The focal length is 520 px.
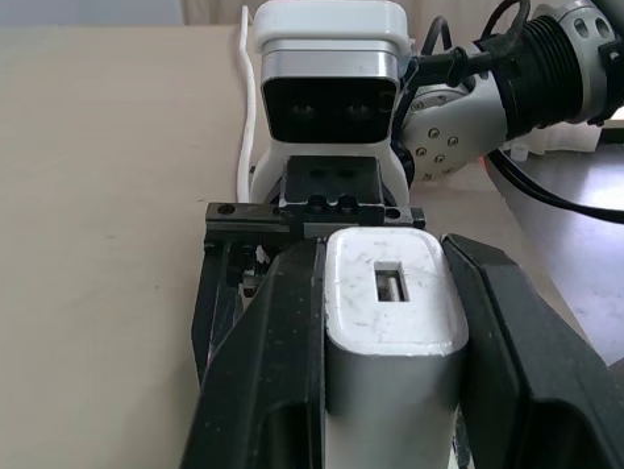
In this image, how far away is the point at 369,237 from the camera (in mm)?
96

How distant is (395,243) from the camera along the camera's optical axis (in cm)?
9.5

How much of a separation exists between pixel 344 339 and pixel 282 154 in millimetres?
123

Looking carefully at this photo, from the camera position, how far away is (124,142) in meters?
0.355

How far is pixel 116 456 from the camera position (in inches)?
6.69

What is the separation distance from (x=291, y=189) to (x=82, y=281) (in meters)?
0.123

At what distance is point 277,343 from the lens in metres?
0.068

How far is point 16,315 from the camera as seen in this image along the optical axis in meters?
0.224

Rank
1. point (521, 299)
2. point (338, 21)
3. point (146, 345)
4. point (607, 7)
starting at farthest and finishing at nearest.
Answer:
point (607, 7), point (146, 345), point (338, 21), point (521, 299)

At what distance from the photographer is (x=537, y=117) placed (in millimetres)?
258

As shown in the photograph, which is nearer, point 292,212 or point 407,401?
point 407,401

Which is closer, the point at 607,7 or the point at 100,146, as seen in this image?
the point at 607,7

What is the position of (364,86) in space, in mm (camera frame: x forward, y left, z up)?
(152, -16, 44)

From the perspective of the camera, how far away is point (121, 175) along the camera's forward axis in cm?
31.9

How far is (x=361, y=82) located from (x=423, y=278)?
8.3 cm

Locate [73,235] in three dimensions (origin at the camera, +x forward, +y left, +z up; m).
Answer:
(0.270, 0.122, 0.000)

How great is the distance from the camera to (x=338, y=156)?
188mm

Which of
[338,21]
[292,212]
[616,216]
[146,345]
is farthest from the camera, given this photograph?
[616,216]

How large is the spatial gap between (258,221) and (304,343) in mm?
113

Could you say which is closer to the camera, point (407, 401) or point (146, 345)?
point (407, 401)

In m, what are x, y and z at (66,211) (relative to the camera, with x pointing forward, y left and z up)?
(0.288, 0.134, 0.013)

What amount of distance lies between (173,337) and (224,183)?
0.399 feet

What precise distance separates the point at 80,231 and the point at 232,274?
0.434 feet
